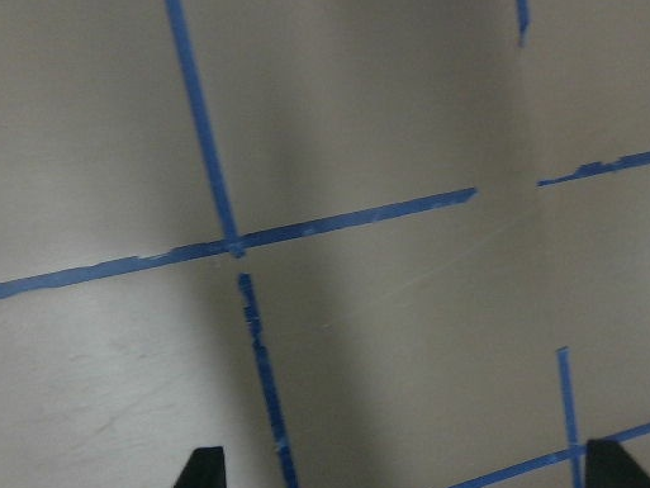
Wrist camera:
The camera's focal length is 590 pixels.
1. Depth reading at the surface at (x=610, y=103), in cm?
42.8 cm
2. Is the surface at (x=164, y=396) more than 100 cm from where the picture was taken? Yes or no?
no
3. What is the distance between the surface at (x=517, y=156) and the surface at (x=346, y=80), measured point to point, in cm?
13.9 cm
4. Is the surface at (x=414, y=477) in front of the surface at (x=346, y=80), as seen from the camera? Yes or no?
no
